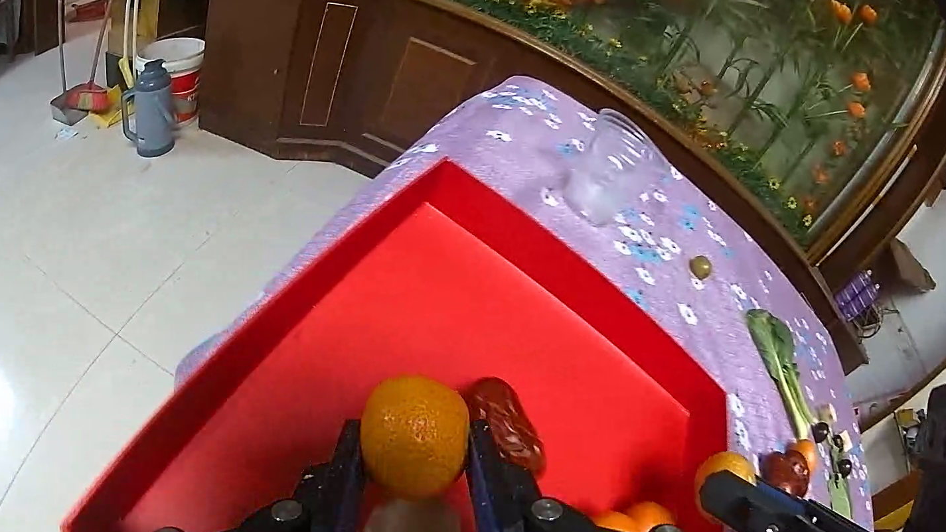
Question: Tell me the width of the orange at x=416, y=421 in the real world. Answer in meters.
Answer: 0.029

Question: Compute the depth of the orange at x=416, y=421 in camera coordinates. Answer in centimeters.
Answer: 10.4

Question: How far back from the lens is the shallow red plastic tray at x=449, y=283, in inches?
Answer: 8.1

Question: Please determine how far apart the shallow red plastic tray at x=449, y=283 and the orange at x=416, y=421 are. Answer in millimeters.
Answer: 113

